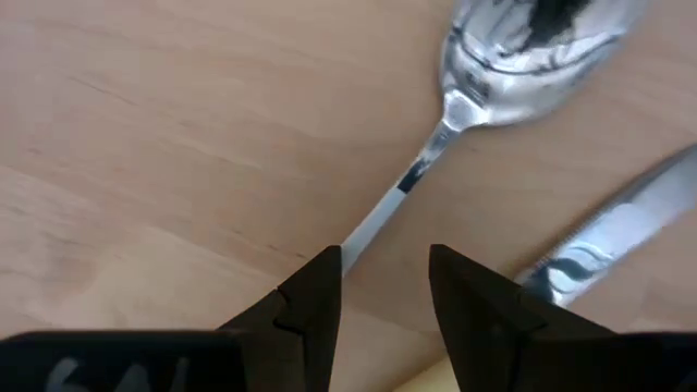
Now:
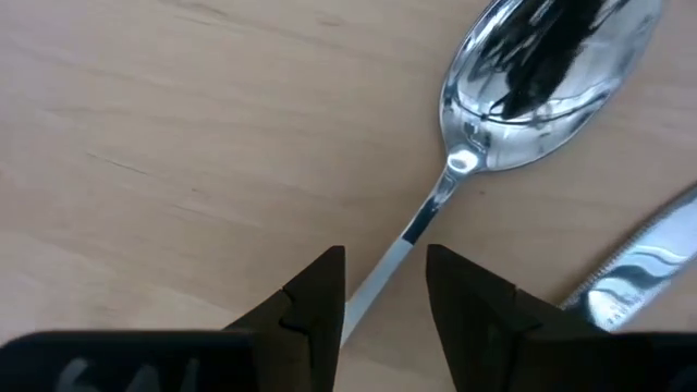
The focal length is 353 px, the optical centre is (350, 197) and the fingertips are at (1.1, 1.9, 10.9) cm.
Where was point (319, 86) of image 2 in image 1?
[321, 24]
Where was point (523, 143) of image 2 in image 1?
[523, 95]
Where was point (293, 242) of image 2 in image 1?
[288, 186]
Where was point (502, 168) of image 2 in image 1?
[497, 124]
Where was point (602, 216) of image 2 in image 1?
[584, 182]
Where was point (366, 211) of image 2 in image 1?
[362, 159]
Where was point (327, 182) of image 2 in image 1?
[324, 126]
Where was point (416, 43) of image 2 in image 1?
out of view
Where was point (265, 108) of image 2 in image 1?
[263, 42]
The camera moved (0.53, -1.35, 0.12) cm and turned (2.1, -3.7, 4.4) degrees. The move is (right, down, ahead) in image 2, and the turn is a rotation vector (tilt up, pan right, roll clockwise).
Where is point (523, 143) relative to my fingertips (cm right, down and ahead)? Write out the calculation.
Match in image 1: (523, 95)
Lens distortion: small
Without the rotation = (523, 95) rotated by (-2.1, 3.7, -4.4) degrees = (542, 92)
Shift in y = 92 - 143 = -51 px
Pixels from centre = 92 - 197 = -105 px
Depth = (focal length * move down - pixels from centre * move ahead) / shift = (353 * (-1.35) - (-105) * 0.12) / (-51) = (-476.55 - (-12.6)) / (-51) = -463.95 / (-51) = 9.1 cm
Right of the camera = (x - centre x) * depth / focal length = (523 - 350) * 9.1 / 353 = 4.5 cm
Down from the camera = (y - centre y) * depth / focal length = (143 - 197) * 9.1 / 353 = -1.4 cm
From the fingertips = (right, down, depth) - fingertips = (4.5, -1.4, 9.1) - (1.1, 1.9, 10.9) = (3.4, -3.3, -1.8) cm
Between the fingers? no
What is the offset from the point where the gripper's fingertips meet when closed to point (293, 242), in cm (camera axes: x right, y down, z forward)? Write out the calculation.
Match in image 1: (288, 186)
Lens distortion: small
Without the rotation = (288, 186) rotated by (-2.1, 3.7, -4.4) degrees = (311, 203)
Shift in y = 203 - 242 = -39 px
Pixels from centre = 203 - 197 = 6 px
Depth = (focal length * move down - pixels from centre * move ahead) / shift = (353 * (-1.35) - 6 * 0.12) / (-39) = (-476.55 - 0.72) / (-39) = -477.27 / (-39) = 12.2 cm
Right of the camera = (x - centre x) * depth / focal length = (293 - 350) * 12.2 / 353 = -2.0 cm
Down from the camera = (y - centre y) * depth / focal length = (242 - 197) * 12.2 / 353 = 1.6 cm
From the fingertips = (right, down, depth) - fingertips = (-2.0, 1.6, 12.2) - (1.1, 1.9, 10.9) = (-3.1, -0.3, 1.3) cm
Between the fingers? maybe
